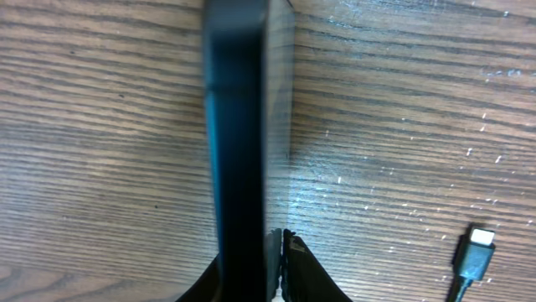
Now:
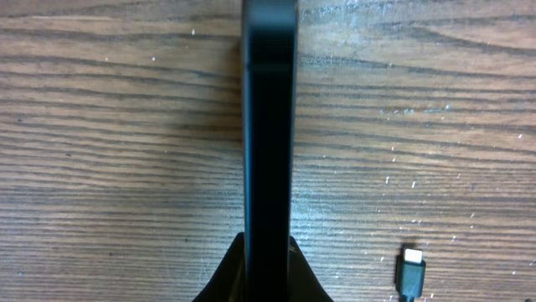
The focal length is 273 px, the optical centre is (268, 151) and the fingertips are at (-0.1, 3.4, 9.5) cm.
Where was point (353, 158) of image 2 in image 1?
[435, 124]
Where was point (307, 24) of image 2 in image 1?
out of view
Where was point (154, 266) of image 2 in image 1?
[199, 223]
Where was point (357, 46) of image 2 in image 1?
out of view
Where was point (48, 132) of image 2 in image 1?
[102, 68]
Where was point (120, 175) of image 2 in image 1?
[174, 123]
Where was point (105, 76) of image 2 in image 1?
[170, 6]
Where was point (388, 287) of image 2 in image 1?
[443, 267]
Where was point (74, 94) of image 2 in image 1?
[132, 25]
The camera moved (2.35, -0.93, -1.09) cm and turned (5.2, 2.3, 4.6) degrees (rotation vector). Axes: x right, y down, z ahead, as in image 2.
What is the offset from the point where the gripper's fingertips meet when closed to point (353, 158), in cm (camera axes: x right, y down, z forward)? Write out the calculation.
In image 1: (435, 124)
Lens distortion: small
Without the rotation = (435, 124) rotated by (-5.2, -2.3, -4.6) degrees = (418, 137)
Shift in x = 418 - 353 = 65 px
Pixels from centre = 418 - 268 = 150 px
Depth = (focal length * move right - pixels from centre * move ahead) / shift = (273 * 2.35 - 150 * (-1.09)) / 65 = (641.55 - (-163.5)) / 65 = 805.05 / 65 = 12.4 cm
Right of the camera = (x - centre x) * depth / focal length = (353 - 268) * 12.4 / 273 = 3.9 cm
Down from the camera = (y - centre y) * depth / focal length = (158 - 151) * 12.4 / 273 = 0.3 cm
From the fingertips = (right, down, depth) - fingertips = (3.9, 0.3, 12.4) - (-0.1, 3.4, 9.5) = (4.0, -3.1, 2.9) cm
Between the fingers? no
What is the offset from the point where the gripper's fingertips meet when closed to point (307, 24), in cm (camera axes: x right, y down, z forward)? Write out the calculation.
In image 1: out of view, so can't triangulate
Depth by eye: about 10.4 cm
Right of the camera = (x - centre x) * depth / focal length = (307 - 268) * 10.4 / 273 = 1.5 cm
Down from the camera = (y - centre y) * depth / focal length = (24 - 151) * 10.4 / 273 = -4.8 cm
From the fingertips = (right, down, depth) - fingertips = (1.5, -4.8, 10.4) - (-0.1, 3.4, 9.5) = (1.6, -8.2, 0.9) cm
Between the fingers? no
